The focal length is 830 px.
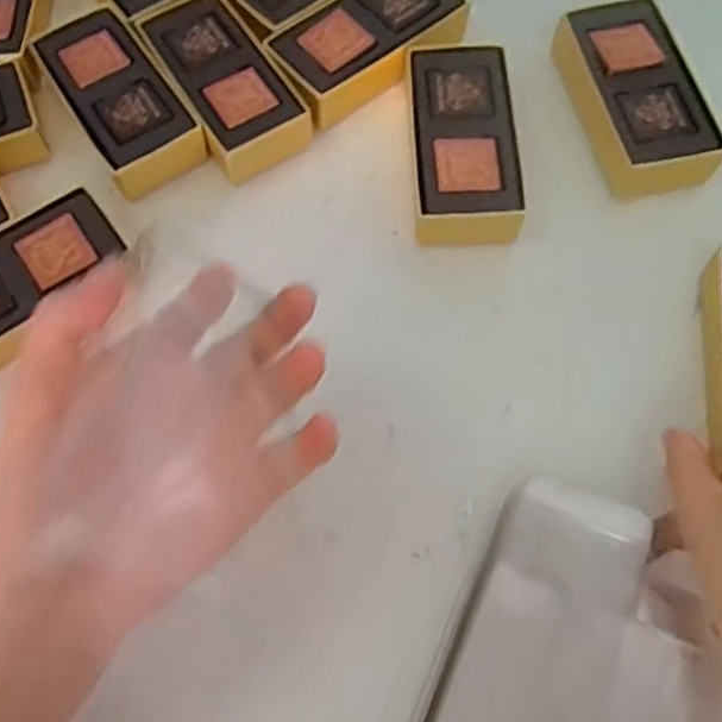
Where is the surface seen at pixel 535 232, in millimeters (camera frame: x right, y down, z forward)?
(95, -70, 457)

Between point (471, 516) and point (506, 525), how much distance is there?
0.026m

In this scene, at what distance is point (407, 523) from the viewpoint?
40.0cm

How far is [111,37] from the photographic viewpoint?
1.546 feet

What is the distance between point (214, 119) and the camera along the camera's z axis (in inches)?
17.72

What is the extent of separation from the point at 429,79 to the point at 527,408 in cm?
19.2

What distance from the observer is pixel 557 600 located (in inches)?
14.21

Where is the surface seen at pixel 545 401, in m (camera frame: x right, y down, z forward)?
(0.092, 0.020, 0.424)

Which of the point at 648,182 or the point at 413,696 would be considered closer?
the point at 413,696

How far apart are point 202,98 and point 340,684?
1.032 feet

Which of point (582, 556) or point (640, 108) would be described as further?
point (640, 108)

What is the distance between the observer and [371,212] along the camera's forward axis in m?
0.463

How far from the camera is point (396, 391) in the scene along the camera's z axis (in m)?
0.424

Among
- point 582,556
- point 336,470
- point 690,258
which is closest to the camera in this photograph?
point 582,556

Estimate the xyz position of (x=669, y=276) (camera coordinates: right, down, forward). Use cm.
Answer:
(16.0, -4.4, 44.6)

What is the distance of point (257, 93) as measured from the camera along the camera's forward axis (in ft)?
1.509

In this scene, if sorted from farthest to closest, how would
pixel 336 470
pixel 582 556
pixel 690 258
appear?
pixel 690 258 → pixel 336 470 → pixel 582 556

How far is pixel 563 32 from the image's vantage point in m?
0.490

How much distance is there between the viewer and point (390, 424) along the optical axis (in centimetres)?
41.8

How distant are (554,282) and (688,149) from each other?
0.099 meters

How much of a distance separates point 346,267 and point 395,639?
0.630ft

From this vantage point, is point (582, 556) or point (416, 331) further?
point (416, 331)

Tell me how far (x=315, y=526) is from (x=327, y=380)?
0.075 metres
